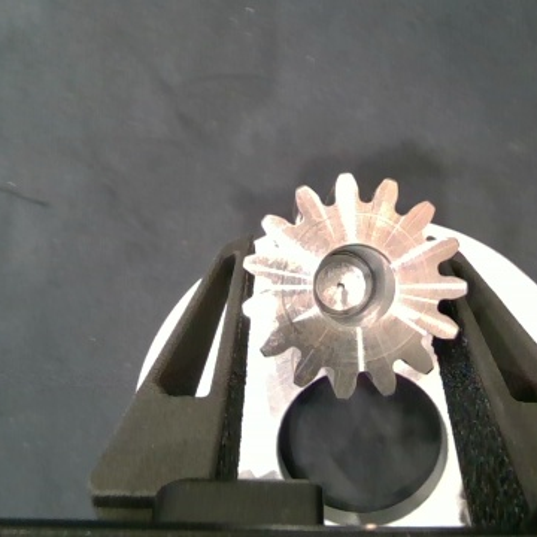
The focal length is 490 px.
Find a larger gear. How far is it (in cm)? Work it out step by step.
Pixel: (351, 288)
Opposite edges: (255, 282), (466, 289)
Apparent size = √((466 - 255)² + (289 - 282)²) = 211 px
Actual size ≈ 4.3 cm
Depth = focal length · actual size / apparent size = 490 · 4.3 / 211 = 10.0 cm
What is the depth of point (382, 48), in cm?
13.6
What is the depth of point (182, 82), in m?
0.139
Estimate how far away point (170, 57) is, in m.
0.138
